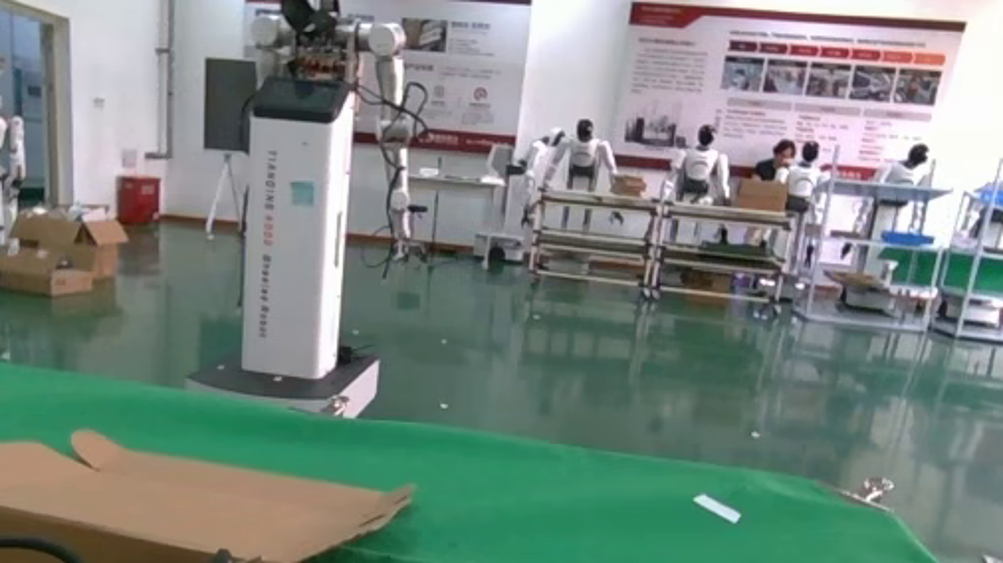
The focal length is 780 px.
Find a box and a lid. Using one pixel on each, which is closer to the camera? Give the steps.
Box: at (768, 197), depth ≈ 569.4 cm
Lid: at (187, 504), depth ≈ 57.8 cm
Depths: 57.8 < 569.4
Closer: lid
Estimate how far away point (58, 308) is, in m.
4.313
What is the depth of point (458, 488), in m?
0.670
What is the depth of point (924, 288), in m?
5.412
